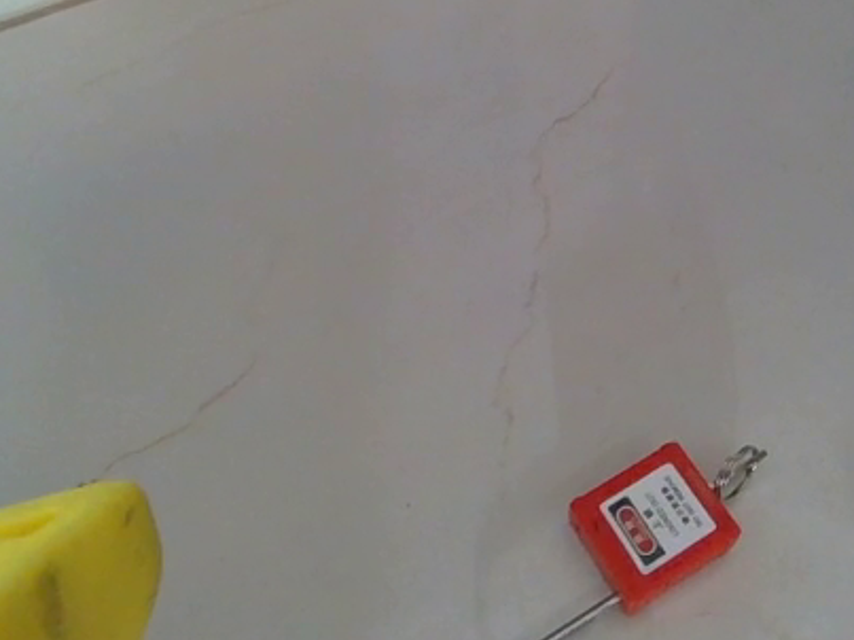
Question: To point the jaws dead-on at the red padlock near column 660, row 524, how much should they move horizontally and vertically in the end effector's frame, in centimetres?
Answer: Move 4.3 centimetres right and 14.1 centimetres down.

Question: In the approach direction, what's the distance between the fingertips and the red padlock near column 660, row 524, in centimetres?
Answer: Around 13.7 centimetres forward.

